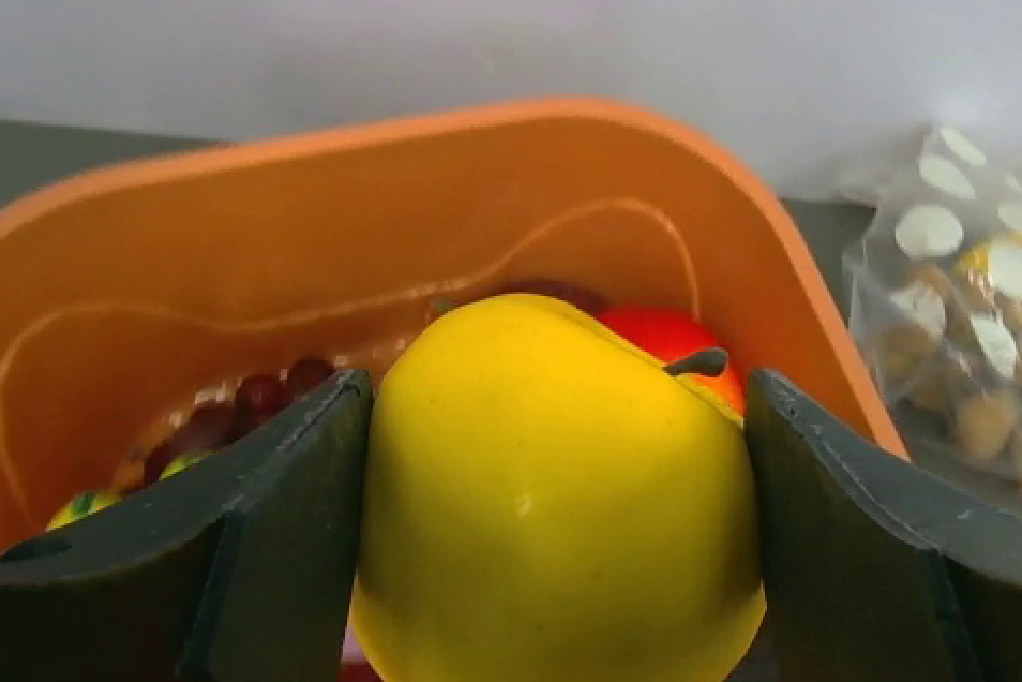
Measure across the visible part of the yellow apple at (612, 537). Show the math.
Physical span ≈ 6.1 cm
Opposite edges: (363, 511), (757, 553)
Span in pixels = √((757 - 363)² + (553 - 511)²) = 396 px
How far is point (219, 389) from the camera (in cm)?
36.0
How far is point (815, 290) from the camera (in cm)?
26.7
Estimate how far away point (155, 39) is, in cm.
39.0
